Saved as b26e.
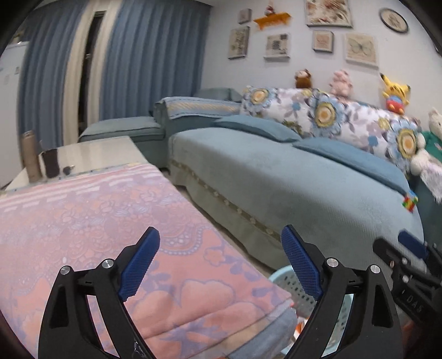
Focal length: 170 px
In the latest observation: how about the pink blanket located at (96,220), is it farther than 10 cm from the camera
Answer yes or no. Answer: yes
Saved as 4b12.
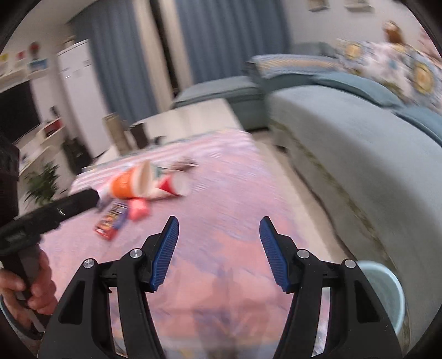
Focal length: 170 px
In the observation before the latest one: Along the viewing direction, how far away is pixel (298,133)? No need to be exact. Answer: about 102 cm
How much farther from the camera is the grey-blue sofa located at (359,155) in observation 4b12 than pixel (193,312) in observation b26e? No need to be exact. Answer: 22 cm
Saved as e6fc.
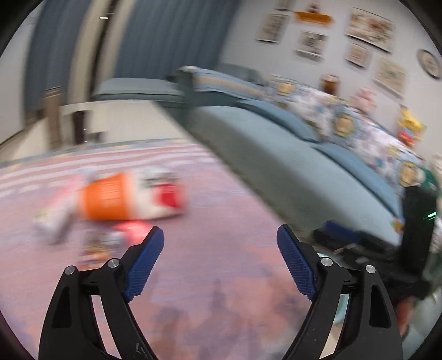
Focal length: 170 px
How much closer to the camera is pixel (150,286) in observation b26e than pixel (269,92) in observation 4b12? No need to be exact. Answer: 89 cm
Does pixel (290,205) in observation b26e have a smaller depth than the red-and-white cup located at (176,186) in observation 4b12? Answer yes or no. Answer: no
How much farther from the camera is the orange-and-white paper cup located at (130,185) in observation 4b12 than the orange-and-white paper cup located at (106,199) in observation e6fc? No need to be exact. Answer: 11 cm
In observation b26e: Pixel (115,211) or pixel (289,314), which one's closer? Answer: pixel (289,314)
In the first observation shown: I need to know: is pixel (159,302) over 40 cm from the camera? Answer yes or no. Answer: no
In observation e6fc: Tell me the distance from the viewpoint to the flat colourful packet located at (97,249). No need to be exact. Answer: about 19 cm
